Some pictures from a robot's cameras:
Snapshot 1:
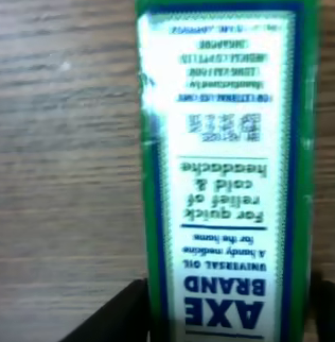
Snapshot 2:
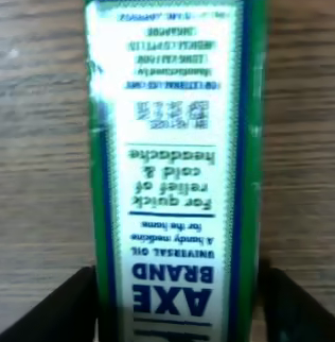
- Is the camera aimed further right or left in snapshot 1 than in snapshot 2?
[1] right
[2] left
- 2
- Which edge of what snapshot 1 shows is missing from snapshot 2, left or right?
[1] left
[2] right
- 1
